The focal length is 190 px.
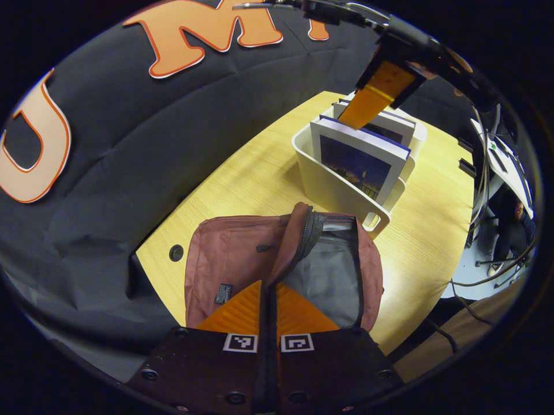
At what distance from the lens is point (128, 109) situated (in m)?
0.186

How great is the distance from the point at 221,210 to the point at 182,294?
0.907ft

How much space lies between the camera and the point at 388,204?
0.379 meters

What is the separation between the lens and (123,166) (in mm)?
259

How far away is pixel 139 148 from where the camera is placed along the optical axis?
0.860 ft

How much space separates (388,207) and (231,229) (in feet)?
1.206

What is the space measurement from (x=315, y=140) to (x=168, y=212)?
1.489ft

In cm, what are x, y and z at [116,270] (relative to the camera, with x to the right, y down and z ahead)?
(-44.6, 20.0, 34.3)

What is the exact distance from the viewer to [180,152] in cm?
36.0

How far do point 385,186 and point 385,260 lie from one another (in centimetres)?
20.3

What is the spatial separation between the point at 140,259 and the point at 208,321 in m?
0.534

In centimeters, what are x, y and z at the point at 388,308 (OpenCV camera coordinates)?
(25.0, 24.3, 29.0)

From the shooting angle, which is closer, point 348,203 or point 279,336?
point 279,336

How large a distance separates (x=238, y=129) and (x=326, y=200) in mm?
339

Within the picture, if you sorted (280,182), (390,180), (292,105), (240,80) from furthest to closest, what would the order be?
1. (292,105)
2. (280,182)
3. (240,80)
4. (390,180)

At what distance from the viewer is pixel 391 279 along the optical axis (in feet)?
1.061

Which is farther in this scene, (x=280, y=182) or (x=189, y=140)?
(x=280, y=182)

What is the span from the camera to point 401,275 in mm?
321

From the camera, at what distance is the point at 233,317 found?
0.289ft

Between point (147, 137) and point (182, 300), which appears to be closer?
point (147, 137)

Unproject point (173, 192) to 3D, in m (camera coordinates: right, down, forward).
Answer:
(-0.276, -0.049, 0.440)

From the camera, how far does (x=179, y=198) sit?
48.2 centimetres

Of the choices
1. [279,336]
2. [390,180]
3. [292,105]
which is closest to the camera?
[279,336]
